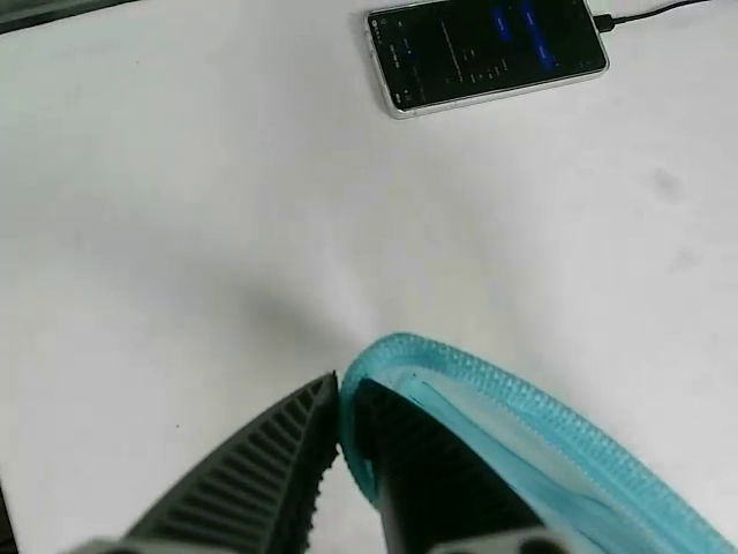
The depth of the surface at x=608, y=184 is 33.6 centimeters.
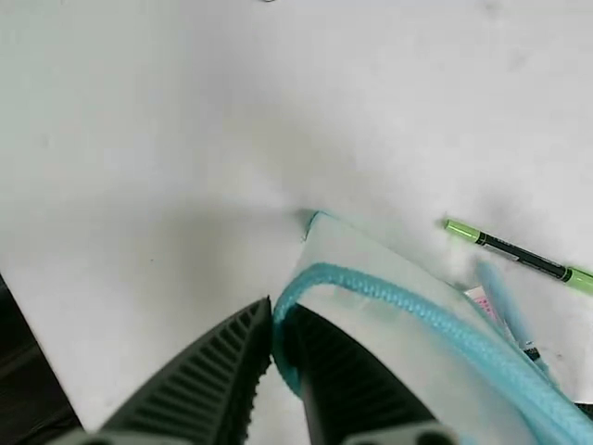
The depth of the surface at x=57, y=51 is 32.0 centimeters.
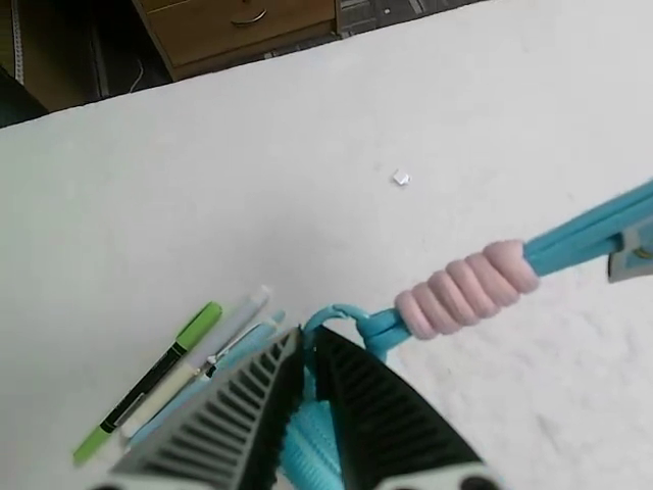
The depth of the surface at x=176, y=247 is 37.0 centimeters.
